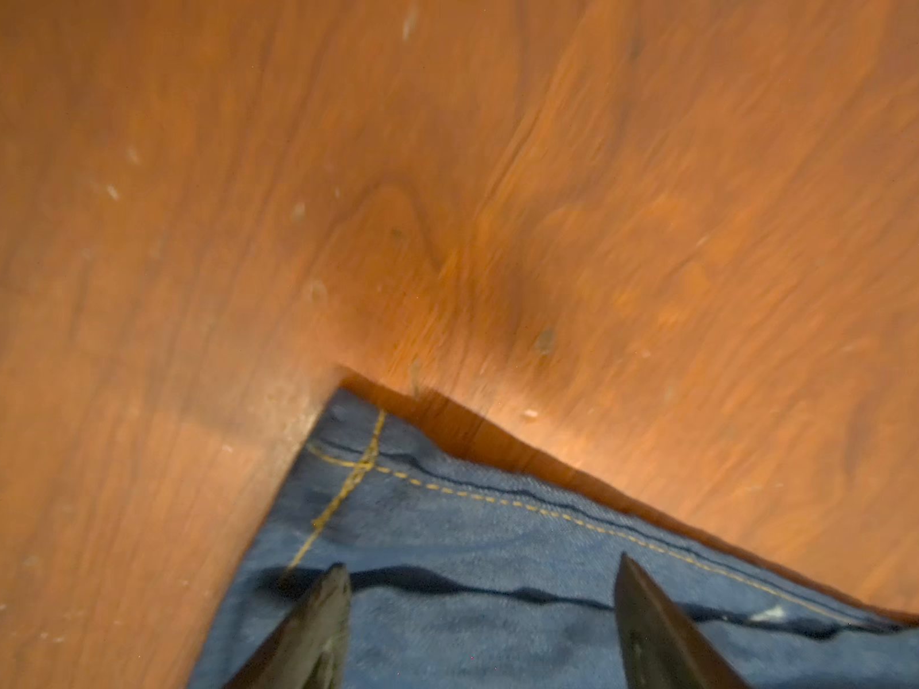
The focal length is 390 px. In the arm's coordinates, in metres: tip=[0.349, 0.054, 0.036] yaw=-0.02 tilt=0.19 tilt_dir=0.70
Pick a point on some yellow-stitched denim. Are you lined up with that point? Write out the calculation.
Yellow-stitched denim: at (450, 537)
Going straight down, the gripper lands at: (470, 507)
Error right in the picture ≈ -0.007 m
Error up in the picture ≈ -0.010 m
Picture right, in the arm's axes = (cos(yaw), sin(yaw)) = (cos(-0.02), sin(-0.02)) = (1.000, -0.020)
Picture up, in the arm's axes = (-sin(yaw), cos(yaw)) = (0.020, 1.000)
Move = error right * picture right + error up * picture up = -0.007 * (1.000, -0.020) + (-0.010) * (0.020, 1.000) = (-0.007, -0.010) m
New position = tip + move = (0.349, 0.054) + (-0.007, -0.010) = (0.342, 0.044) m
Distance to move = sqrt((-0.007)^2 + (-0.010)^2) = 0.012 m
Lined up (within 0.02 m)? 0.012 < 0.02, so yes
